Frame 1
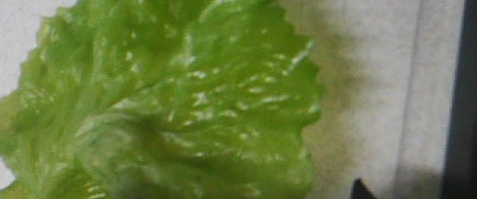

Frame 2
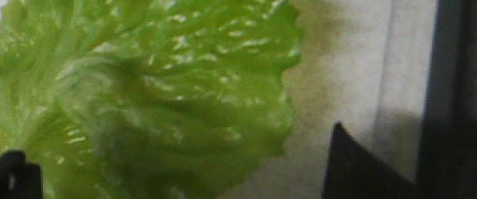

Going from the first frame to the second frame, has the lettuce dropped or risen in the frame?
Risen
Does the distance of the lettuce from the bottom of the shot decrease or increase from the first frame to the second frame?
Increase
